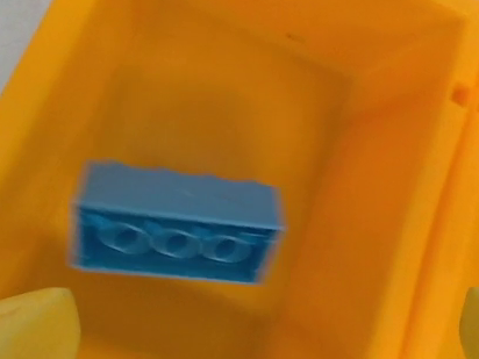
Question: is the robot's hand on the left or right of the blue brick at (154, 222) in this shot?
Answer: right

Question: In image coordinates, must the blue brick at (154, 222) move up or down to reach the orange bin at (227, 34)?
Answer: up

Question: Can you tell me if the blue brick at (154, 222) is right or left of the orange bin at (227, 34) in this shot?
Answer: left

Question: Would the fingertips end up short of the orange bin at (227, 34) if the gripper moved forward exactly 100 mm? Answer yes or no.
Answer: yes

